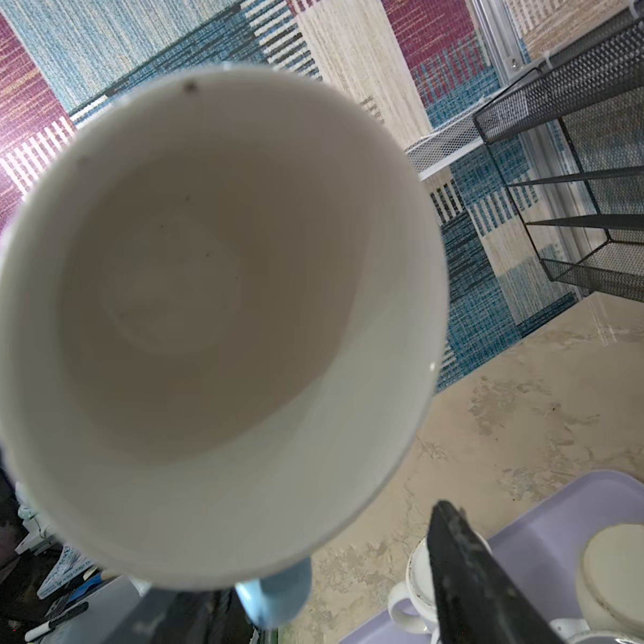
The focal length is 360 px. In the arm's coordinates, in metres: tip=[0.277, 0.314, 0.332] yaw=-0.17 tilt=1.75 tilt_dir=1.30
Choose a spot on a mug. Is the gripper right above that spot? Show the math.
Mug: at (415, 588)
Spot straight below the gripper: below the image
Error right in the image ≈ -0.042 m
Error up in the image ≈ 0.171 m
Image right, in the arm's axes = (cos(yaw), sin(yaw)) = (cos(-0.17), sin(-0.17)) = (0.986, -0.169)
Image up, in the arm's axes = (-sin(yaw), cos(yaw)) = (0.169, 0.986)
Move = error right · image right + error up · image up = -0.042 · (0.986, -0.169) + 0.171 · (0.169, 0.986) = (-0.013, 0.176) m
Goal = tip + move = (0.277, 0.314) + (-0.013, 0.176) = (0.264, 0.490) m
Distance to move = √((-0.013)² + 0.176²) = 0.176 m
Lined up (within 0.02 m)? 0.176 ≥ 0.02, so no
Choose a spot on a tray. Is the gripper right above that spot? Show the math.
Tray: at (537, 546)
Spot straight below the gripper: below the image
Error right in the image ≈ 0.074 m
Error up in the image ≈ 0.221 m
Image right, in the arm's axes = (cos(yaw), sin(yaw)) = (cos(-0.17), sin(-0.17)) = (0.986, -0.169)
Image up, in the arm's axes = (-sin(yaw), cos(yaw)) = (0.169, 0.986)
Move = error right · image right + error up · image up = 0.074 · (0.986, -0.169) + 0.221 · (0.169, 0.986) = (0.110, 0.205) m
Goal = tip + move = (0.277, 0.314) + (0.110, 0.205) = (0.387, 0.519) m
Distance to move = √(0.110² + 0.205²) = 0.233 m
Lined up (within 0.02 m)? 0.233 ≥ 0.02, so no
